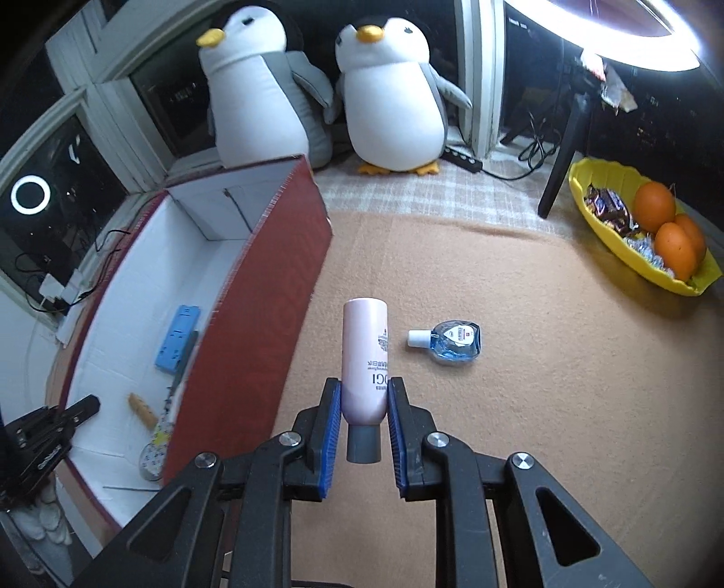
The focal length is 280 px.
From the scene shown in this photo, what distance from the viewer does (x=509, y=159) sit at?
1.063ft

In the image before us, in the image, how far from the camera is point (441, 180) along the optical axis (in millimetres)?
318

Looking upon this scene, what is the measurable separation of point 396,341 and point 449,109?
36.6 centimetres

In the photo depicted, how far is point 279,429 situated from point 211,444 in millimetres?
75

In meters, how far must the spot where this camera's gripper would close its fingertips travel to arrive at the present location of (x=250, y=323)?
0.088

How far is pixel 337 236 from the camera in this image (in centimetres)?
29.2

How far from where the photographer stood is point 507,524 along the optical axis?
0.172 ft

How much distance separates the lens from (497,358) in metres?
0.204

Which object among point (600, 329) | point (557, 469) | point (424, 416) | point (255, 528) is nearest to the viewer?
point (255, 528)

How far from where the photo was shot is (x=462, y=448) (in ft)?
0.240

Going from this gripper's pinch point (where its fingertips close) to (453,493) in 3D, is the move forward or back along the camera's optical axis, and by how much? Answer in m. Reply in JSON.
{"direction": "back", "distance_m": 0.073}

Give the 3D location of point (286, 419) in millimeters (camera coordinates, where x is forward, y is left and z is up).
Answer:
(207, 62, -84)

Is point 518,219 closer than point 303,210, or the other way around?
point 303,210

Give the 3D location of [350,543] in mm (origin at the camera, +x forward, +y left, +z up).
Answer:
(153, 10, -167)

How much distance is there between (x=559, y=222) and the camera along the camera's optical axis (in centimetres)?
26.0

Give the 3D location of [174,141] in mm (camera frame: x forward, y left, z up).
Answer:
(466, 460, 421)

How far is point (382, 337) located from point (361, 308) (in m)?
0.016

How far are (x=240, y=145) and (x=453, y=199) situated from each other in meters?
0.284

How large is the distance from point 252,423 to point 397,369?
0.382ft

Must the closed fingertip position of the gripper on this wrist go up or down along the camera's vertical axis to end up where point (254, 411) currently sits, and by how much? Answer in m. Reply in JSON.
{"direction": "down", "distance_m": 0.032}

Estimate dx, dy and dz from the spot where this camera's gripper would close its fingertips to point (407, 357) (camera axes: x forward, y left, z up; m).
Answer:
(0.088, -0.034, 0.003)

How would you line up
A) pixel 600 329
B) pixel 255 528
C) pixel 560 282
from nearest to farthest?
pixel 255 528 < pixel 600 329 < pixel 560 282

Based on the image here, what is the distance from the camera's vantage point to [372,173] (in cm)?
33.9

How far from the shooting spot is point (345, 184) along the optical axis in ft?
1.117

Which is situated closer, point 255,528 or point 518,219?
point 255,528

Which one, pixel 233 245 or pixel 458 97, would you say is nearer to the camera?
pixel 458 97
